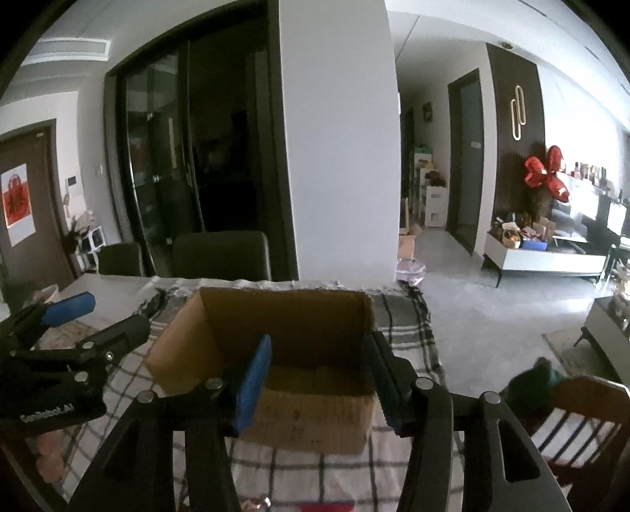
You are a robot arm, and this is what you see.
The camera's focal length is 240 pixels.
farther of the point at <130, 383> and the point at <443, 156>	the point at <443, 156>
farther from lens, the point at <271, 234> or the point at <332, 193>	the point at <271, 234>
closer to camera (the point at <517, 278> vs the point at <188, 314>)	the point at <188, 314>
